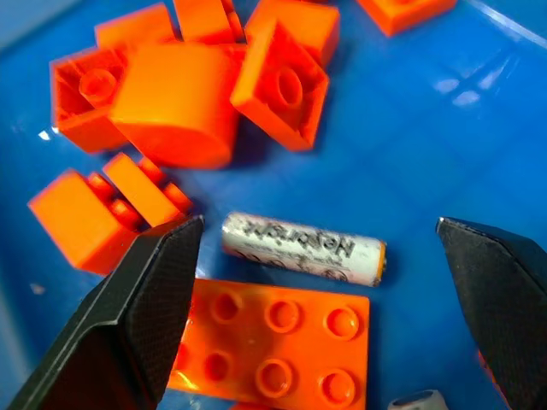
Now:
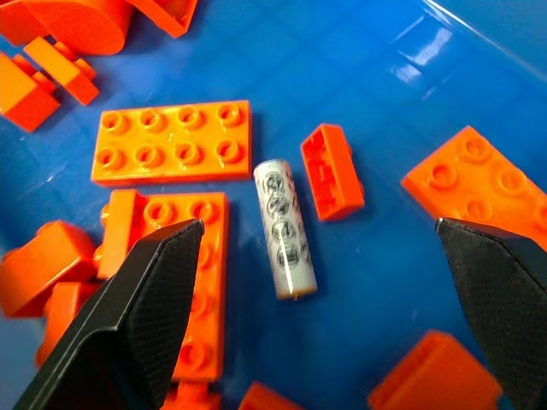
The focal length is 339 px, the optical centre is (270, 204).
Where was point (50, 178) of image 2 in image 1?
hidden
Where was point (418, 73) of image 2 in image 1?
out of view
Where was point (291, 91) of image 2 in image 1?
hidden
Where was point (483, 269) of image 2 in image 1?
on the gripper
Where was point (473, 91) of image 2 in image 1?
out of view
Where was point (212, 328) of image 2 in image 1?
out of view
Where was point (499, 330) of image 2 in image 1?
on the gripper
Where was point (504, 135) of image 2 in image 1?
out of view
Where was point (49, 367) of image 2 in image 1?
on the gripper
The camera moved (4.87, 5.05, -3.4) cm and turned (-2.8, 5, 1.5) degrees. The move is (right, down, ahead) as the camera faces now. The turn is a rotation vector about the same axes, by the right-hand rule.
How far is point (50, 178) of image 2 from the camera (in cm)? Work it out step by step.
Match in image 1: hidden, so can't triangulate
Depth by eye ≈ 13.7 cm
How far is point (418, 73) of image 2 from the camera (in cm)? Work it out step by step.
Match in image 1: out of view, so can't triangulate
Depth by eye ≈ 14.3 cm
